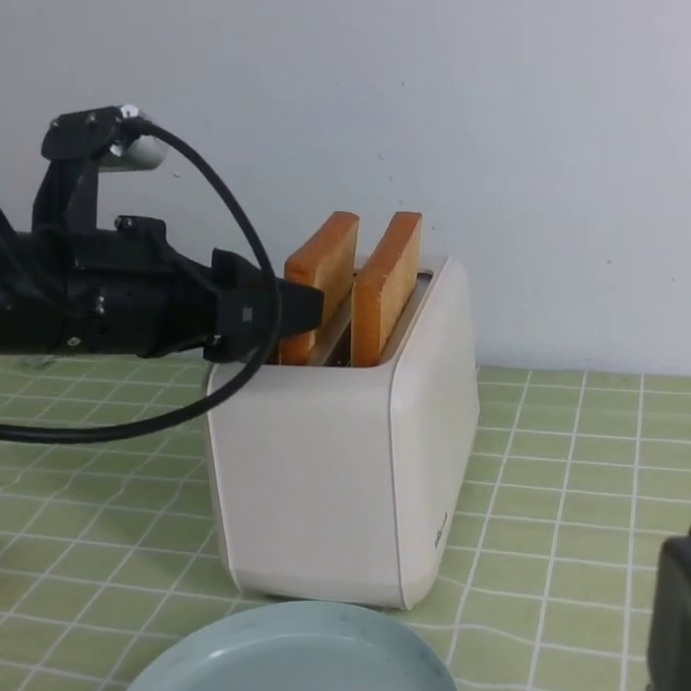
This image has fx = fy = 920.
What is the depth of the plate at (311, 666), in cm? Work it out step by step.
Actual size ≈ 16.6 cm
Edges: (148, 665), (444, 665)
Size in the image = 444 − 148 = 296 px
Depth = focal length × actual size ÷ size in the image = 920 × 16.6 ÷ 296 = 51.6 cm
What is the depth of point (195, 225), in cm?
87.5
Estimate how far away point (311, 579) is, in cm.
54.2
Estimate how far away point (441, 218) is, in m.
0.80
